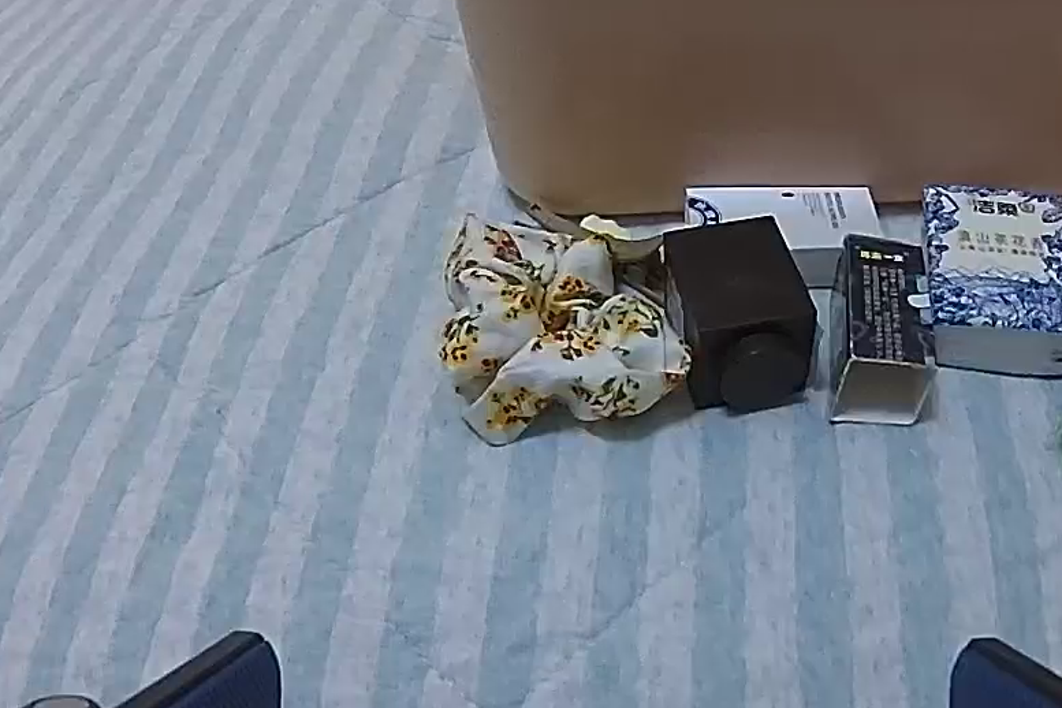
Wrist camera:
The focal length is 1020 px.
From the camera's view, which side of the black cube at (740, 317) should I push, left or right, to slide it toward the floral scrunchie?
[a] right
[b] left
[a]
After rotating the photo 90 degrees counterclockwise, is the floral scrunchie higher or lower than the black cube at (740, 317)?
[a] lower
[b] higher
[a]
For a person standing where the camera is and facing the same way, which hand, right or left, is nearer to the beige bin at (871, 12)?
[a] left
[b] right
[b]
